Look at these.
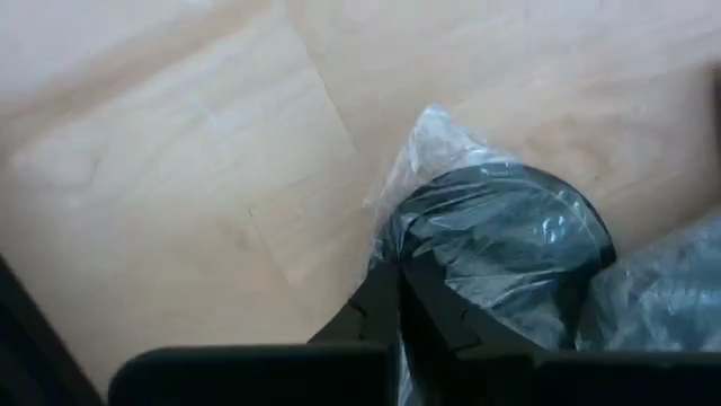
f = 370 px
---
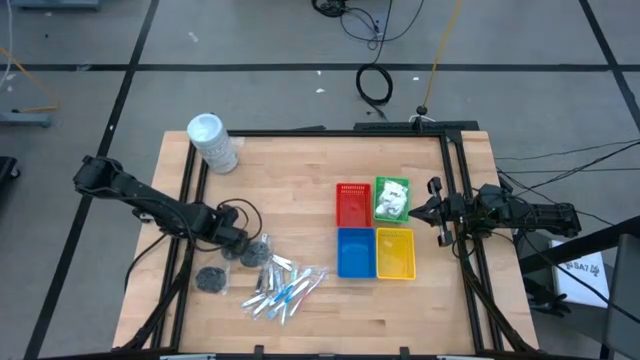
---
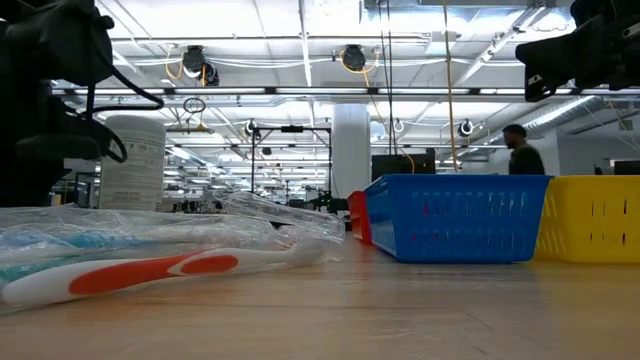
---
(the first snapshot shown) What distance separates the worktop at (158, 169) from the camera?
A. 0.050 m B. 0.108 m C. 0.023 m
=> B. 0.108 m
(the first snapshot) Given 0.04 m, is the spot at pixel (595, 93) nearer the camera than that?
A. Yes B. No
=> B. No
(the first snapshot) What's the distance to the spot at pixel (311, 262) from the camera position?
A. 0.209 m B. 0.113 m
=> B. 0.113 m
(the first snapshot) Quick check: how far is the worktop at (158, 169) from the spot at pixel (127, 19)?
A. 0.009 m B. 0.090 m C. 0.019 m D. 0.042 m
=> D. 0.042 m
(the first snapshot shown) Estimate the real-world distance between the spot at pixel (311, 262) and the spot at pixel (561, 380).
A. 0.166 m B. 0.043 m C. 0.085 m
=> C. 0.085 m
